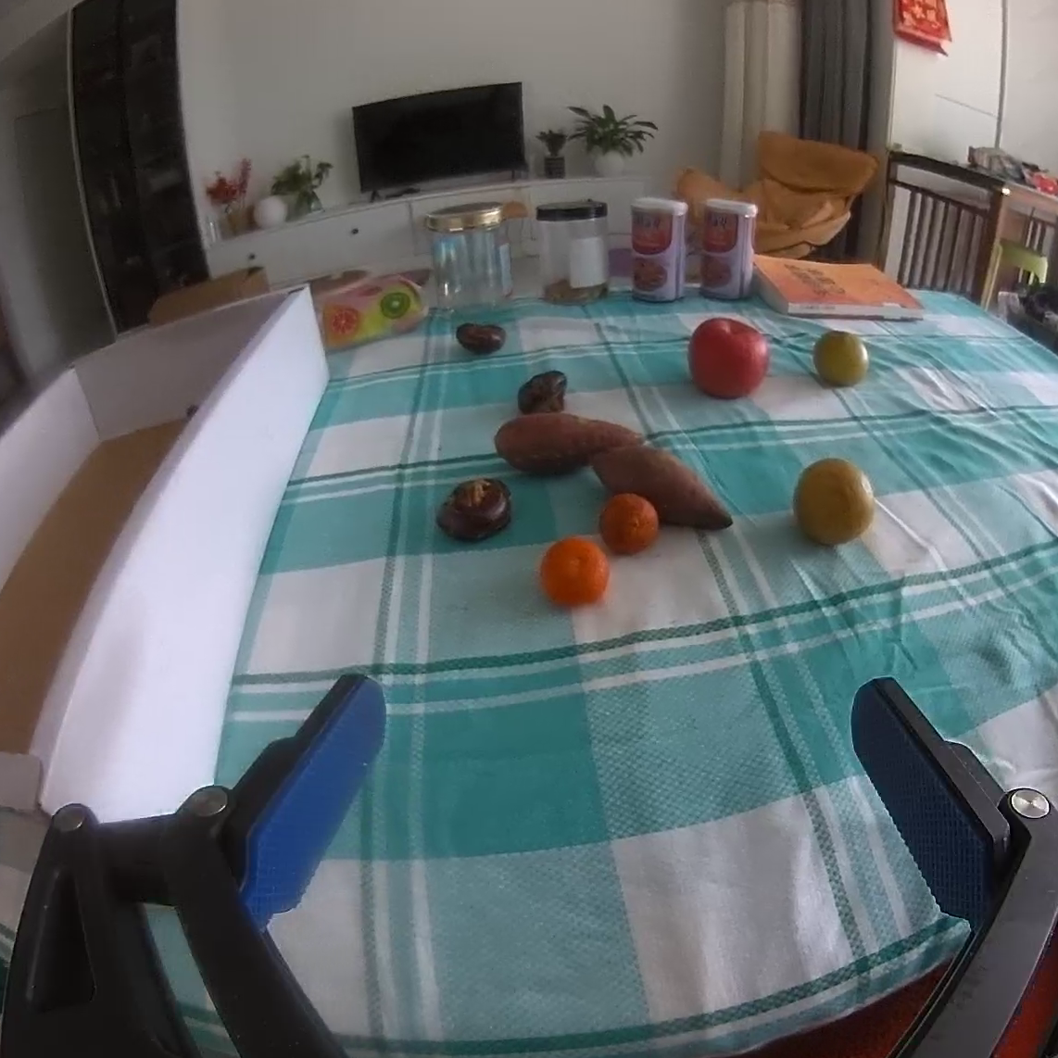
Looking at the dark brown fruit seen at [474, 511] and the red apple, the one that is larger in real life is the red apple.
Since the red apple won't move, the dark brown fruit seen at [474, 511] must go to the right in the image to meet it.
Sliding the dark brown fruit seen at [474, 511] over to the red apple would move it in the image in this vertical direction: up.
